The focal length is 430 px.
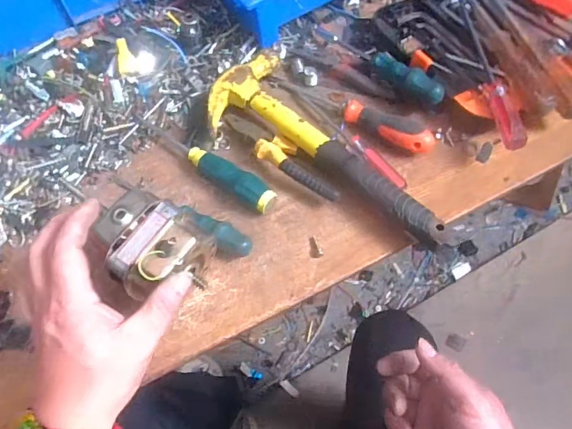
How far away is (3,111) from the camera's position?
516 mm

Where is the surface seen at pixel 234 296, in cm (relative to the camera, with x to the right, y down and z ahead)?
(-5.0, 7.9, 41.7)

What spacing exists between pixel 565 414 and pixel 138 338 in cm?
108.6

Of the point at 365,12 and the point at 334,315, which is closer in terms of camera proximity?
the point at 365,12

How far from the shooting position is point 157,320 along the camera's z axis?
30.3 cm

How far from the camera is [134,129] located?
50.5cm

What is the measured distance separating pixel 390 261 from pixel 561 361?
1.520 ft

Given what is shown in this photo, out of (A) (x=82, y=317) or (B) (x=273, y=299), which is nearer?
(A) (x=82, y=317)

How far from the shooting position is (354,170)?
428 mm

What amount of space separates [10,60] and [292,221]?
0.42 m

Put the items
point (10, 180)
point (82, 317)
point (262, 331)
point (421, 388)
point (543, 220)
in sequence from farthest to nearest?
point (543, 220)
point (262, 331)
point (10, 180)
point (421, 388)
point (82, 317)

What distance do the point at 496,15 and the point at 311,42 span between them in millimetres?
230

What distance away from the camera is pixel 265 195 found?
43.0 cm

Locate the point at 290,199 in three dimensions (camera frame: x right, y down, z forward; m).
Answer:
(0.005, -0.016, 0.463)

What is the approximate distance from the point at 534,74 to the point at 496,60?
1.90 inches

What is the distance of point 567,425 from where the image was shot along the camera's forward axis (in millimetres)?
990

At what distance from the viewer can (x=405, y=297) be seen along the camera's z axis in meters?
1.16

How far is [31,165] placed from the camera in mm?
483

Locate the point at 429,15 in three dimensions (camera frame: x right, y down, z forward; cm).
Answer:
(18.7, -25.9, 56.2)

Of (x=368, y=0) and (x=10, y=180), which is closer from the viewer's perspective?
(x=10, y=180)

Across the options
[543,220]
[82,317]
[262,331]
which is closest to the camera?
[82,317]

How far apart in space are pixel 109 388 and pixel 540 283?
1.16 metres

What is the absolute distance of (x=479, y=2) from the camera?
555 millimetres
